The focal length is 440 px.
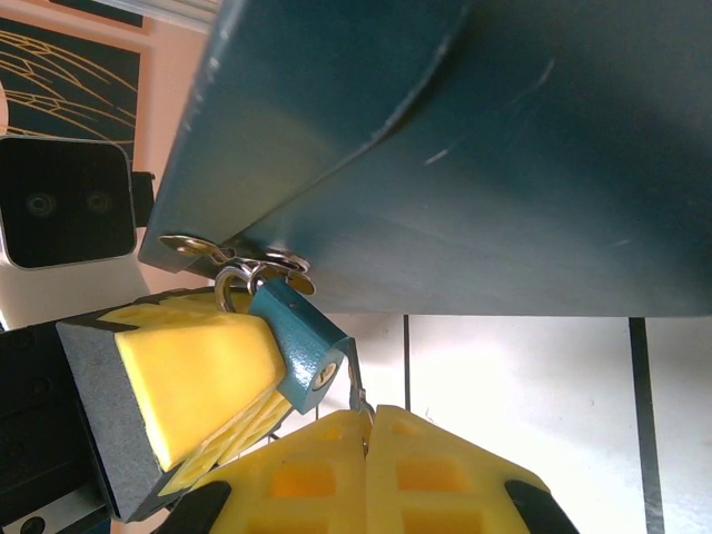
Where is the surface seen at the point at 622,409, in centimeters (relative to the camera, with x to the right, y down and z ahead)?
(6.7, 3.5, 10.9)

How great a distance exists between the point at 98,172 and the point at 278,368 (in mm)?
108

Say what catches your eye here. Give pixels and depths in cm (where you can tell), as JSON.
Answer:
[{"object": "key", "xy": [356, 376]}, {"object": "padlock", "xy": [295, 345], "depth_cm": 10.8}]

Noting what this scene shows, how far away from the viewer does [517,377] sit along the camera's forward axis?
13.8 centimetres

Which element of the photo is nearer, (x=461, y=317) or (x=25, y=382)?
(x=25, y=382)

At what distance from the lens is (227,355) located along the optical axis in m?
0.106

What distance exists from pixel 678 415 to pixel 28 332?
176 millimetres

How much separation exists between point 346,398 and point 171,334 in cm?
15.0

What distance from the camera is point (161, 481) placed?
10.8cm

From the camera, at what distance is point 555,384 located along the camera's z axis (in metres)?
0.126

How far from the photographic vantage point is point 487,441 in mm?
148

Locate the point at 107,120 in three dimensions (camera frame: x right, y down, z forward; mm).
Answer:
(-388, -236, 680)

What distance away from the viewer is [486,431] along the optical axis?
14.8cm

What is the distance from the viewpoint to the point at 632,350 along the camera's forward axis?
0.107 metres

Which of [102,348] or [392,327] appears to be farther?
[392,327]

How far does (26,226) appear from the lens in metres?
0.143

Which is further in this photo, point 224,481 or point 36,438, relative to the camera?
point 36,438
